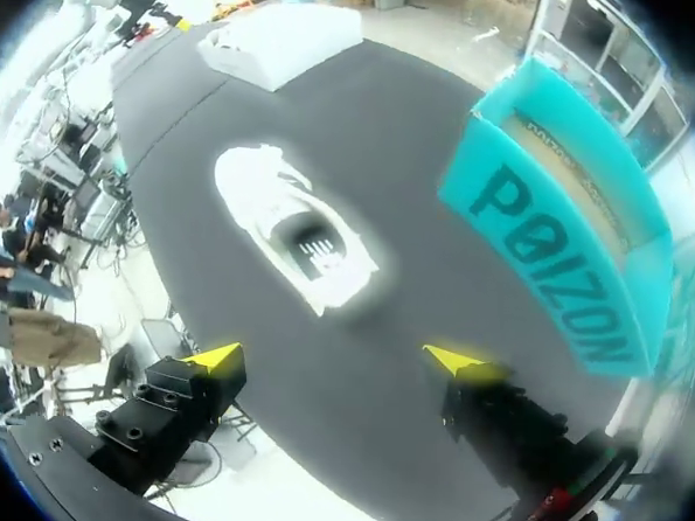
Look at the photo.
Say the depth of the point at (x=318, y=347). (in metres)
About 0.290 metres

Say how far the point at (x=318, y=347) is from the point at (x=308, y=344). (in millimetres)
About 13 millimetres

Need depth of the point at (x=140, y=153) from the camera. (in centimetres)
About 43.1 centimetres

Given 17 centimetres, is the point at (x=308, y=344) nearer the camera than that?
No

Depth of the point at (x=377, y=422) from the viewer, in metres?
About 0.260 metres

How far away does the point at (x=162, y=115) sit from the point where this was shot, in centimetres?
About 46.1 centimetres

